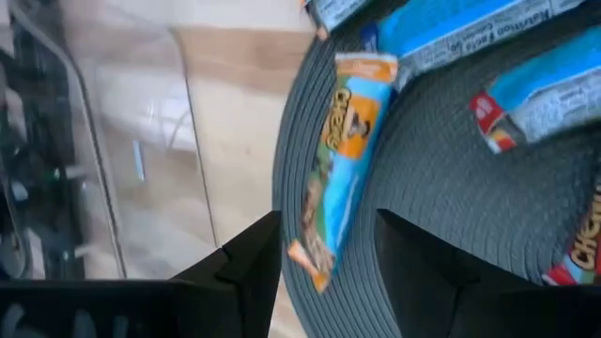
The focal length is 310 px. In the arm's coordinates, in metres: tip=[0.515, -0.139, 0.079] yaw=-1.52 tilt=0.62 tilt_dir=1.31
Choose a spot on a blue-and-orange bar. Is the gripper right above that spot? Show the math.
Blue-and-orange bar: pixel (340, 169)
Where the gripper would land: (396, 187)
Offset right in the image ~ -0.020 m
Offset up in the image ~ 0.012 m
Image right, in the arm's axes = (cos(yaw), sin(yaw)) = (cos(-1.52), sin(-1.52)) = (0.051, -0.999)
Image up, in the arm's axes = (-sin(yaw), cos(yaw)) = (0.999, 0.051)
Move = offset right * image right + offset up * image up = -0.020 * (0.051, -0.999) + 0.012 * (0.999, 0.051) = (0.011, 0.021) m
New position = tip + move = (0.515, -0.139) + (0.011, 0.021) = (0.526, -0.118) m
Length of the move = sqrt(0.011**2 + 0.021**2) = 0.024 m
Lined up (within 0.02 m)? 0.024 >= 0.02, so no
